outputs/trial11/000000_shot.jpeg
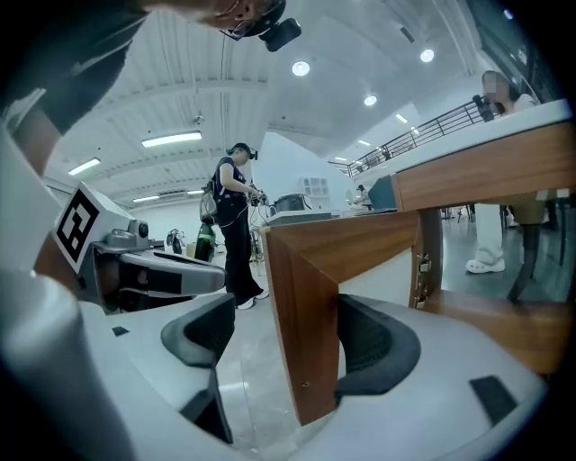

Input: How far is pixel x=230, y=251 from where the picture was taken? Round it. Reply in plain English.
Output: From the lens, pixel x=230, y=251 is about 4 feet away.
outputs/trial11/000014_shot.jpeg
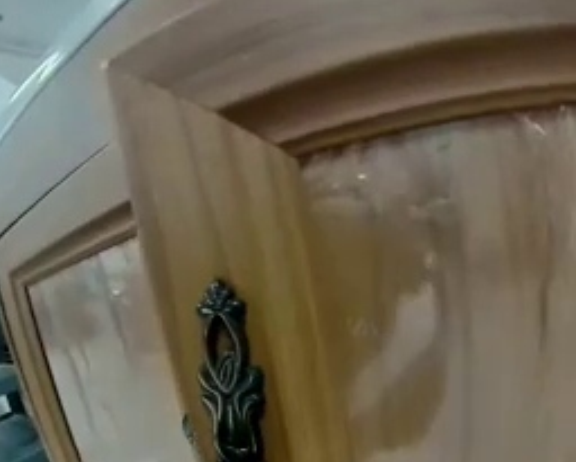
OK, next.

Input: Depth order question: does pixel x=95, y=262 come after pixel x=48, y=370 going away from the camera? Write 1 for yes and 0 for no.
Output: 0
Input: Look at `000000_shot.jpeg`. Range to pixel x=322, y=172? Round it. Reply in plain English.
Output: The range from the camera to pixel x=322, y=172 is 14 feet.
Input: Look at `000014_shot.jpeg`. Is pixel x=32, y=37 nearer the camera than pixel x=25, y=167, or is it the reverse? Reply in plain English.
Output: In the depth comparison of pixel x=32, y=37 and pixel x=25, y=167, the closer one is pixel x=25, y=167.
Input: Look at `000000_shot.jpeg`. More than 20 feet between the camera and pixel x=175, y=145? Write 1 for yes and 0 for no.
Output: 0
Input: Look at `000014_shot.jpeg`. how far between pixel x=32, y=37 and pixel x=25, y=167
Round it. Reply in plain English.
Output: The 3D distance between pixel x=32, y=37 and pixel x=25, y=167 comes to 24 feet.
